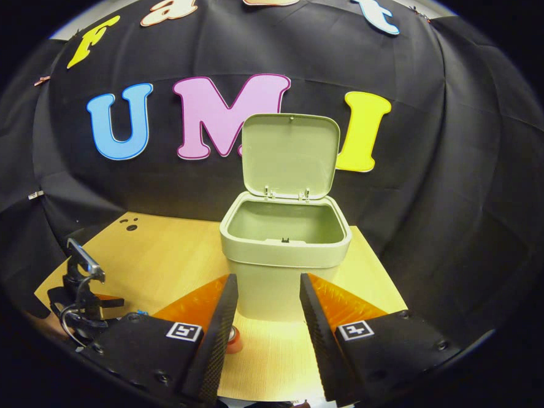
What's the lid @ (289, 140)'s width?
around 19.1 centimeters

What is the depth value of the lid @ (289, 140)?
around 36.9 centimeters

